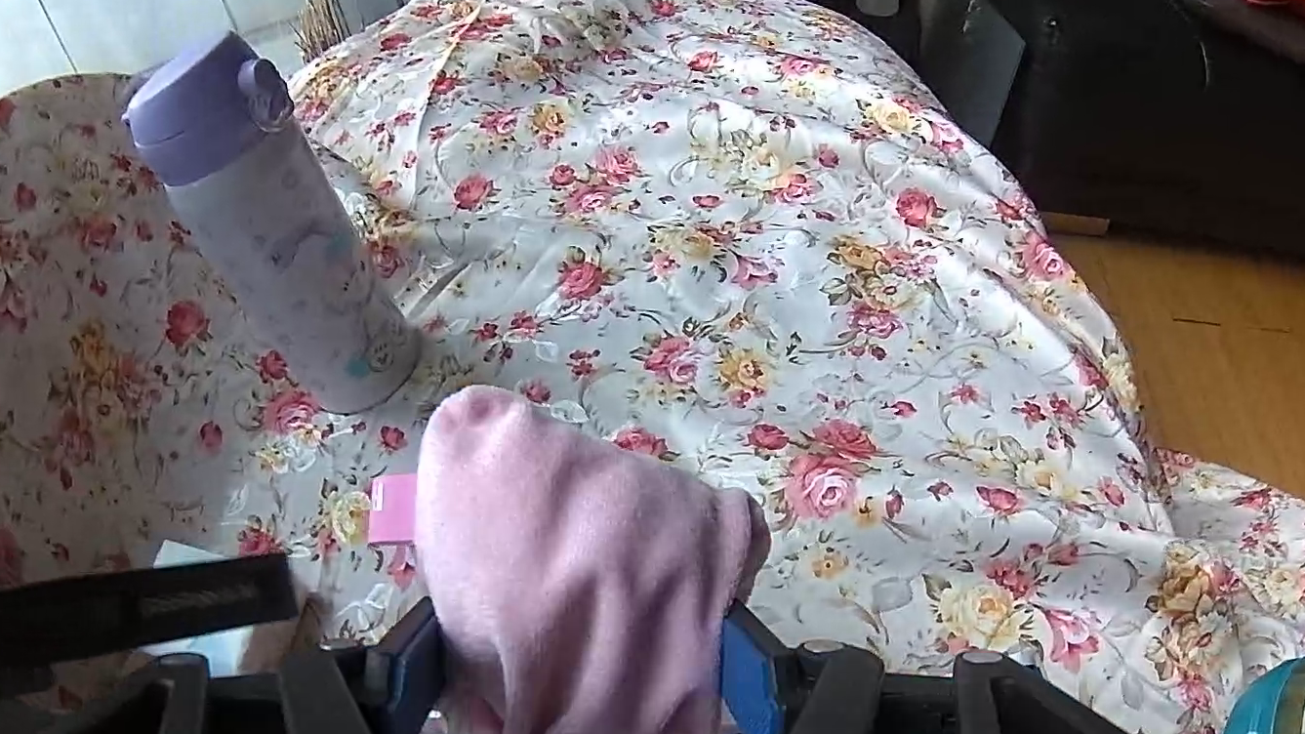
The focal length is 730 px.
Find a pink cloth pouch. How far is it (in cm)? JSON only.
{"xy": [584, 569], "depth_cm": 11.8}
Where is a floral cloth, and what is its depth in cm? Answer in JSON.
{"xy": [681, 213], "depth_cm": 37.8}
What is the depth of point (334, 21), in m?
1.04
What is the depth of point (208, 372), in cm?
33.7
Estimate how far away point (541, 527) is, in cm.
12.1
